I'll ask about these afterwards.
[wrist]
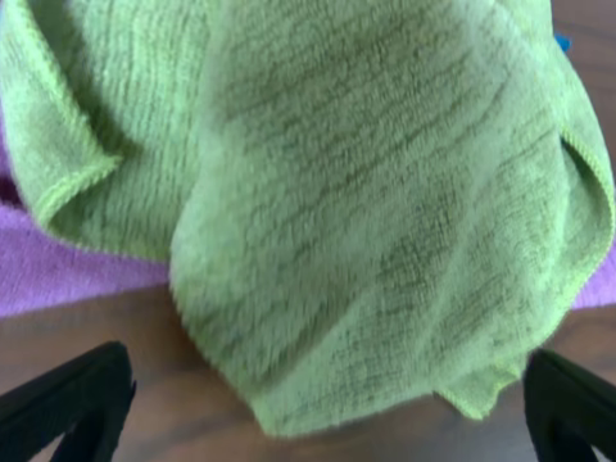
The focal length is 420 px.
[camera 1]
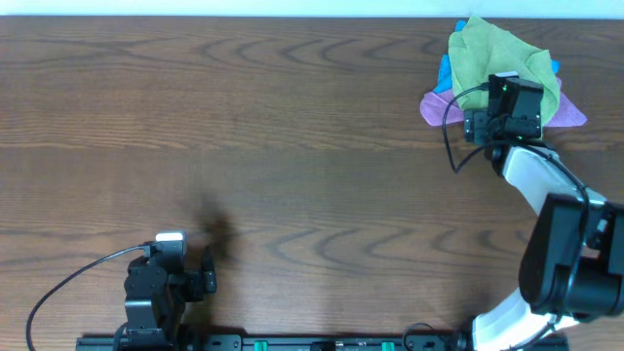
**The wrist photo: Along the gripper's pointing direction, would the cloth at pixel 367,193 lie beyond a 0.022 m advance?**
yes

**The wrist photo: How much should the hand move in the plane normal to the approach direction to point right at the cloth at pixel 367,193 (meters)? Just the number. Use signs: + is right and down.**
0.011, -0.034

